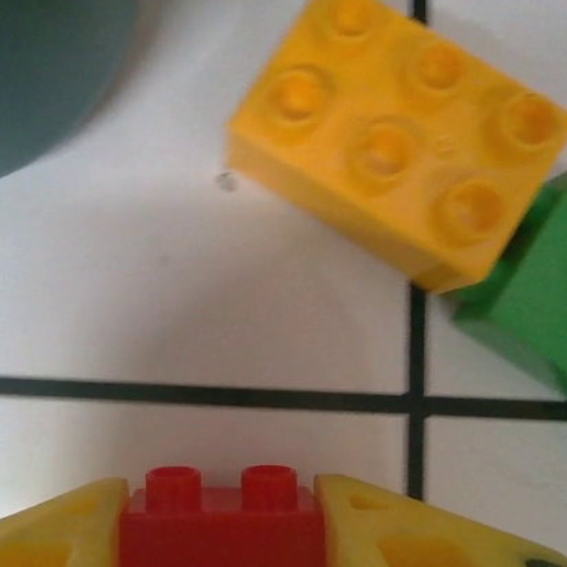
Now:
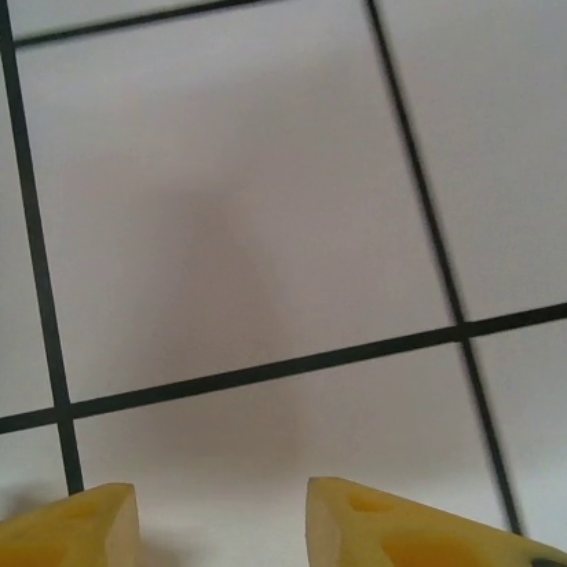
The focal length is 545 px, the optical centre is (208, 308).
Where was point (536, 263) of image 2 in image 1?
out of view
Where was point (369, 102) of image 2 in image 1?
out of view
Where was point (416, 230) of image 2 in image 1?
out of view
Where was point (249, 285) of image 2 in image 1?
out of view
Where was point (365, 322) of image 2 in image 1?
out of view
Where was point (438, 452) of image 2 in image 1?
out of view
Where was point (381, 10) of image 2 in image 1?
out of view
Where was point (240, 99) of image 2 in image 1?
out of view
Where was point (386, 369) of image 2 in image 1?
out of view
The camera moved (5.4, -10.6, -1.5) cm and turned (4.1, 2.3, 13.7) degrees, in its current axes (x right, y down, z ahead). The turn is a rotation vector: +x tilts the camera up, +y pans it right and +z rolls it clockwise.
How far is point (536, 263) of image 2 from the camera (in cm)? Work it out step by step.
In image 1: out of view, so can't triangulate
Depth by eye: about 13.6 cm
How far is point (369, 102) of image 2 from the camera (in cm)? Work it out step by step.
In image 1: out of view, so can't triangulate
Depth by eye: about 14.3 cm
